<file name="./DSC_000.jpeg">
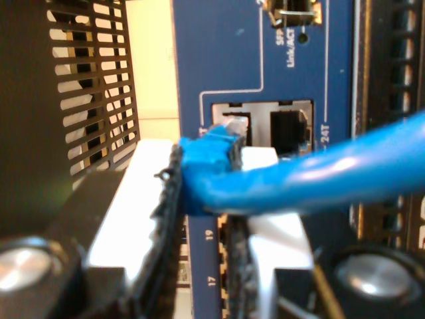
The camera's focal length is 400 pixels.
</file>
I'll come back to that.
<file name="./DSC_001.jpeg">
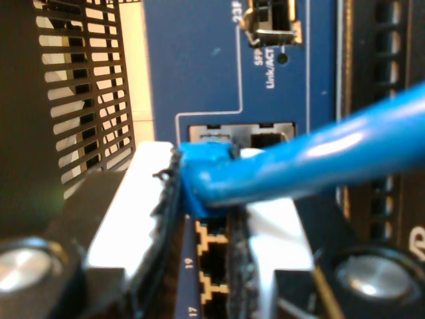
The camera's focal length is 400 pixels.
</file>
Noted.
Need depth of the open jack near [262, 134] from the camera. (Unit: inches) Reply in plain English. That's 3.8 inches.
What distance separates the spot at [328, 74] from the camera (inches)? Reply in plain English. About 3.5 inches.
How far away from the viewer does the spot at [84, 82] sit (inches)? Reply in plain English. Close to 14.6 inches.
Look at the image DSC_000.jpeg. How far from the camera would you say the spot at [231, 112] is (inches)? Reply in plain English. I'd estimate 4.1 inches.
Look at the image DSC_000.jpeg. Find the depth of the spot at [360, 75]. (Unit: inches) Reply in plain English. Close to 3.6 inches.
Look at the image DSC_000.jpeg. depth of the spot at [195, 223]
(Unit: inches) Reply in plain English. About 4.4 inches from the camera.
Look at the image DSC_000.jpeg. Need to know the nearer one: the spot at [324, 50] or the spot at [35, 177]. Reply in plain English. Looks like the spot at [324, 50].
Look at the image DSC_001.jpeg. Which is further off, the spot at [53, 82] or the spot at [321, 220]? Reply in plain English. That would be the spot at [53, 82].
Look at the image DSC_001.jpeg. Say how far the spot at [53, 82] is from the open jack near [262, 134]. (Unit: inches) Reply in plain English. Best guess: 10.7 inches.
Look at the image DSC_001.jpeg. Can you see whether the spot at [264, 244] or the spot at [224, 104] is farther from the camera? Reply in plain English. Probably the spot at [224, 104].
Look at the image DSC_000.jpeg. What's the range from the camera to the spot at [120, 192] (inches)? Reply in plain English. Around 3.2 inches.
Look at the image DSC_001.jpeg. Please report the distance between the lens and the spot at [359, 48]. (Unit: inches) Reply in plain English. I'd say 3.1 inches.
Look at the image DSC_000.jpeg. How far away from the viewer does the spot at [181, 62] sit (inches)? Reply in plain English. Close to 4.0 inches.
